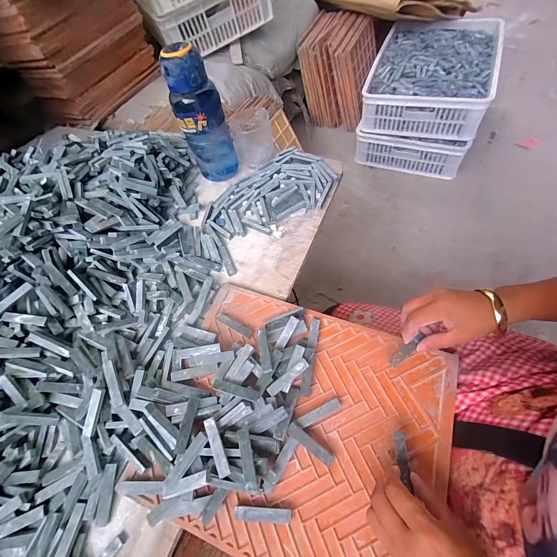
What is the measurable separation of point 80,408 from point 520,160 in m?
1.492

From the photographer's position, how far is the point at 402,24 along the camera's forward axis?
115.5 cm

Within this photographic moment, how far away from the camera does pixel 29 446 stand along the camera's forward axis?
36.7cm

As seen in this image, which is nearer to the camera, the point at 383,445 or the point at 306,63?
the point at 383,445

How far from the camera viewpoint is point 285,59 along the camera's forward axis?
1.127 m

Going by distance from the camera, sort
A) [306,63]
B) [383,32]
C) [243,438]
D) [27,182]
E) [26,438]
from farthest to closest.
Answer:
[383,32]
[306,63]
[27,182]
[26,438]
[243,438]

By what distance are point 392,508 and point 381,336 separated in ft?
0.640

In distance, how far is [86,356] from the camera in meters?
0.408

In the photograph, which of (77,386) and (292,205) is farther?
(292,205)

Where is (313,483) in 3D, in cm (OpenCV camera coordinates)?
(4.1, 24.1, 33.5)

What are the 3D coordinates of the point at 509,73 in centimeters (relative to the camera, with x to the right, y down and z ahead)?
(110.2, -97.6, 135.5)

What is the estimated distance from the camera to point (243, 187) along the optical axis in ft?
1.836

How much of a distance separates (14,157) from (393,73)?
1163 millimetres

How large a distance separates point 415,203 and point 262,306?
883 mm

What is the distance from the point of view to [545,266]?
2.703ft

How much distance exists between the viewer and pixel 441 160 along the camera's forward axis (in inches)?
40.57

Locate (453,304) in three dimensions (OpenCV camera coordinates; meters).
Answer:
(0.206, 0.030, 0.334)

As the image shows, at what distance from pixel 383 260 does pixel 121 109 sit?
941 millimetres

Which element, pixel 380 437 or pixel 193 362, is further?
pixel 193 362

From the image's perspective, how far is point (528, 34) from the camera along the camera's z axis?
4.839 ft

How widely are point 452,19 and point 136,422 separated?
167.7 cm

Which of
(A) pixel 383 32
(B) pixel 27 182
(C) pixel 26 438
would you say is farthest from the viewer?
(A) pixel 383 32

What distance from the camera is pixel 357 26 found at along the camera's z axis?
1180 mm
